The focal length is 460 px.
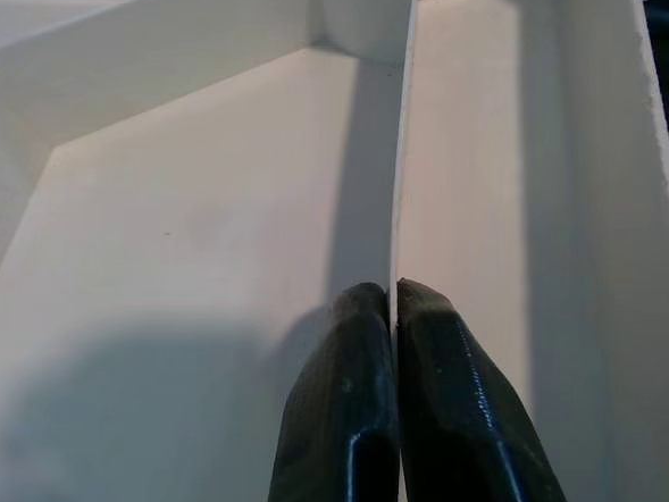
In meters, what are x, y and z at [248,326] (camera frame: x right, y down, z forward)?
(-0.025, 0.022, 0.135)

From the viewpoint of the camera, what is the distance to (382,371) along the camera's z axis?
6.7cm

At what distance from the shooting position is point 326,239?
0.14 metres

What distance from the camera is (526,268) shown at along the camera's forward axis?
0.13 metres

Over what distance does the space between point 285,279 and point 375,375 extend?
7.8 cm

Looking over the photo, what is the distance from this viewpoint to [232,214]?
15.9 centimetres

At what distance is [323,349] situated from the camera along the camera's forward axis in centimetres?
7.1

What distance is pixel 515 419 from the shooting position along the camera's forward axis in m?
0.06

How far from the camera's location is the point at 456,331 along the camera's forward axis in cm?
7.5

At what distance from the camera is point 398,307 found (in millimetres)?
77

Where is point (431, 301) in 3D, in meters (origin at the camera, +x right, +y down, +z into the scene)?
(0.017, 0.009, 0.078)

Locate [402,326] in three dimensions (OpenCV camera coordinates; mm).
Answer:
(12, 13, 80)

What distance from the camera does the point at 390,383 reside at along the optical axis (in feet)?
0.21
